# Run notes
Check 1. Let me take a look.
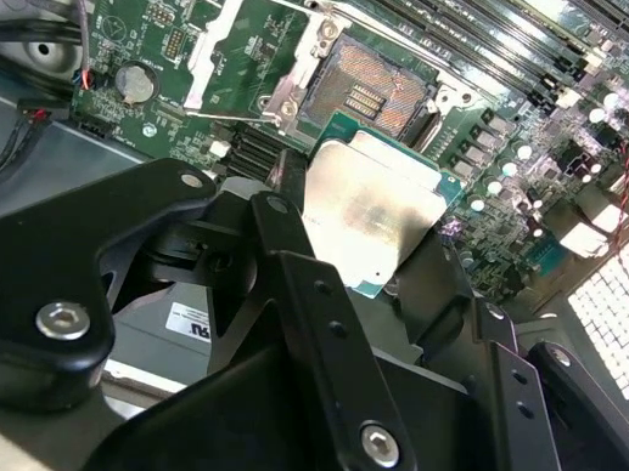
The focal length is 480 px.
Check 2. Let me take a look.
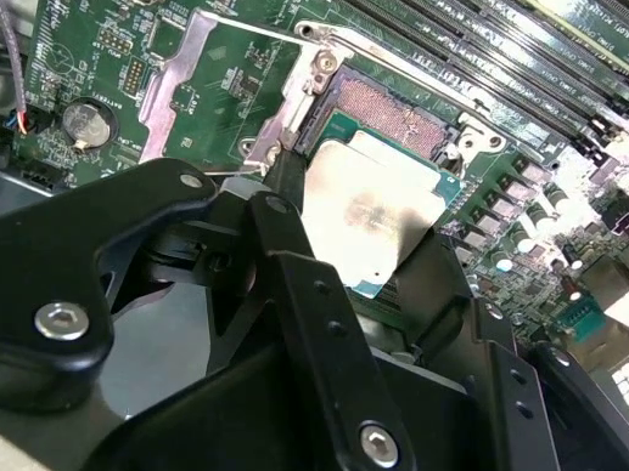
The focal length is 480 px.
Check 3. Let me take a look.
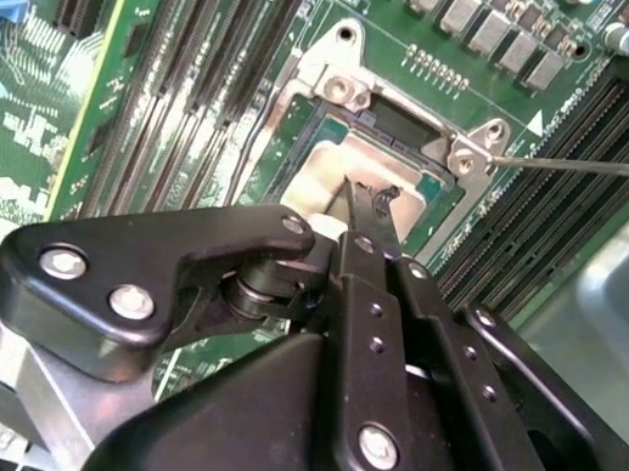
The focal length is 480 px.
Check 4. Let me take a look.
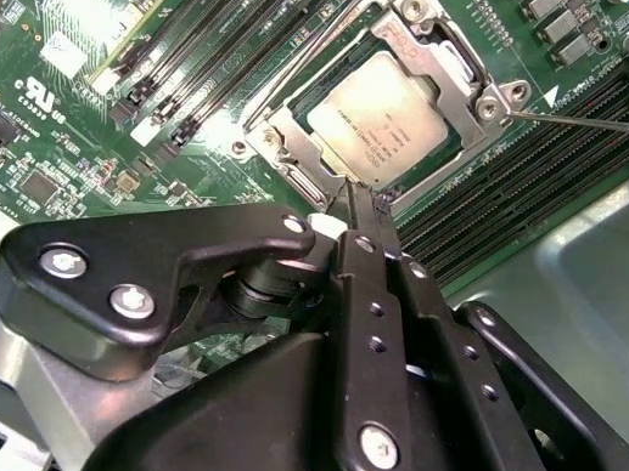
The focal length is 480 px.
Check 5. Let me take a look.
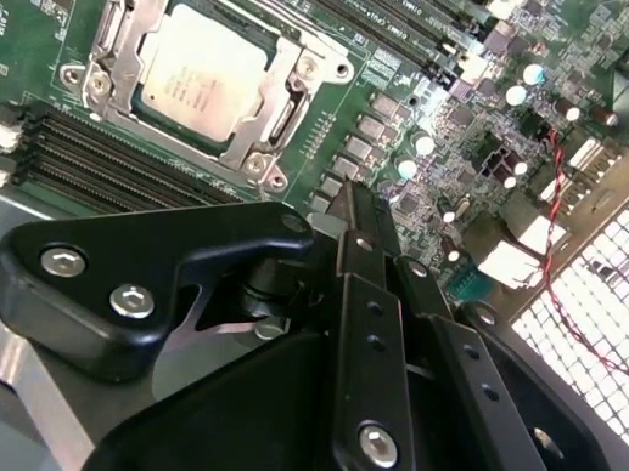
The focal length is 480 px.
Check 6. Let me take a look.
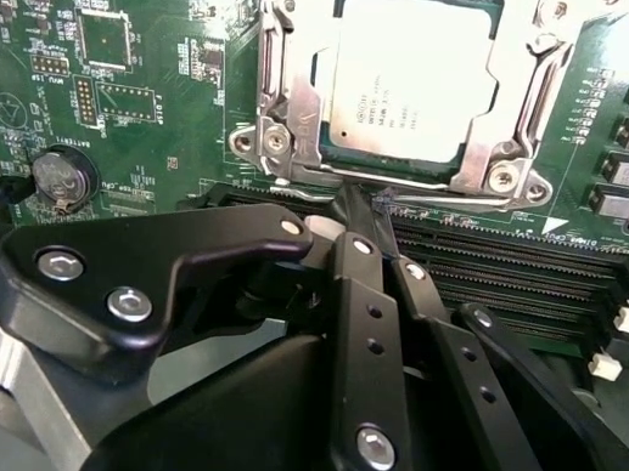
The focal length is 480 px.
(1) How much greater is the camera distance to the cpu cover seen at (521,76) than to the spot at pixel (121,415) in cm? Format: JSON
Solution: {"result_cm": 6.1}
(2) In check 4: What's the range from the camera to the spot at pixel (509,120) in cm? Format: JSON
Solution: {"result_cm": 18.2}
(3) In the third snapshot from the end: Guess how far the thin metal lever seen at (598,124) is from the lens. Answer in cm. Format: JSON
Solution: {"result_cm": 14.8}
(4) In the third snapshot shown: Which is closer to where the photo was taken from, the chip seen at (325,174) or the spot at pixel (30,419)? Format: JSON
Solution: {"result": "spot at pixel (30,419)"}
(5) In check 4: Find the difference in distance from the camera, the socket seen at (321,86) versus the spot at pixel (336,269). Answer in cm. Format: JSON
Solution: {"result_cm": 6.9}
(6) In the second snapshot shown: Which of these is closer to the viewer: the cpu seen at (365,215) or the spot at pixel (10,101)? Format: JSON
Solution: {"result": "cpu seen at (365,215)"}
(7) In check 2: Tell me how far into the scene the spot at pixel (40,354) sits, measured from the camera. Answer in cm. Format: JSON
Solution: {"result_cm": 5.7}
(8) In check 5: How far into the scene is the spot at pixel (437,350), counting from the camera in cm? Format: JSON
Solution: {"result_cm": 9.2}
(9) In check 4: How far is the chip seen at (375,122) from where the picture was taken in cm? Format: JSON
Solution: {"result_cm": 17.8}
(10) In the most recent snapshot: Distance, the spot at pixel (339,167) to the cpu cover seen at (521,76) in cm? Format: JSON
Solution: {"result_cm": 5.7}
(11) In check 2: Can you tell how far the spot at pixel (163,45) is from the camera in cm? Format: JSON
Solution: {"result_cm": 19.4}
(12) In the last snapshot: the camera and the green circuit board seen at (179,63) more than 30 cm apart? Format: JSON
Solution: {"result": false}
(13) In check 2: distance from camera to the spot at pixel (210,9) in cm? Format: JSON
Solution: {"result_cm": 18.6}
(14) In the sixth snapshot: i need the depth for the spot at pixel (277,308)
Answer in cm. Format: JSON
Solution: {"result_cm": 11.1}
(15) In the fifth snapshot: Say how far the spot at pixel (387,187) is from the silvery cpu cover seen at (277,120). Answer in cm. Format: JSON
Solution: {"result_cm": 5.8}
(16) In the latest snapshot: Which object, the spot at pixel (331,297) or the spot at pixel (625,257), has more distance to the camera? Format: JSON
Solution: {"result": "spot at pixel (625,257)"}
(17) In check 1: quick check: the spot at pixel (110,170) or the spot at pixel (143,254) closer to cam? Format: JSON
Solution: {"result": "spot at pixel (143,254)"}
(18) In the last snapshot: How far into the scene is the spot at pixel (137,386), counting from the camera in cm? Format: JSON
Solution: {"result_cm": 7.1}
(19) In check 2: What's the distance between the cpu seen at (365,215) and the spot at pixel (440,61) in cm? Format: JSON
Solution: {"result_cm": 8.4}
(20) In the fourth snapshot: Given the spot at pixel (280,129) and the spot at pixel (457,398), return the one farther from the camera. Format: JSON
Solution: {"result": "spot at pixel (280,129)"}
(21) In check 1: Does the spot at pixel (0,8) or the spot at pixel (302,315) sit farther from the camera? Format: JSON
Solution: {"result": "spot at pixel (0,8)"}
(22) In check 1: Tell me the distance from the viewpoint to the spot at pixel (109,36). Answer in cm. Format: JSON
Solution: {"result_cm": 25.0}
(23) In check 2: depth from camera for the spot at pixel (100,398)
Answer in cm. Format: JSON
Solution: {"result_cm": 6.5}
